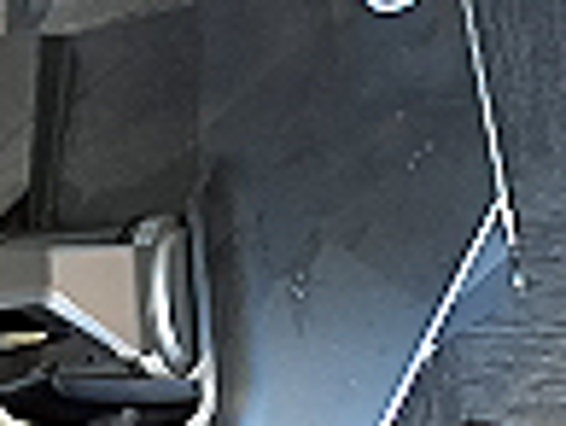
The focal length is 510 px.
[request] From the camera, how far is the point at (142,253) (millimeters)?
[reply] roughly 348 mm
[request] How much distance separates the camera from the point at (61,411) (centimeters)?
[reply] roughly 45.2 cm
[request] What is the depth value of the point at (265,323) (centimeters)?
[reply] roughly 41.8 cm
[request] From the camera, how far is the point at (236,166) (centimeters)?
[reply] roughly 44.9 cm
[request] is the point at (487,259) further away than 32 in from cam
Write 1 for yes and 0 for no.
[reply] 0
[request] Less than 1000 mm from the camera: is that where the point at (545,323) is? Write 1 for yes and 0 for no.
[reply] 1
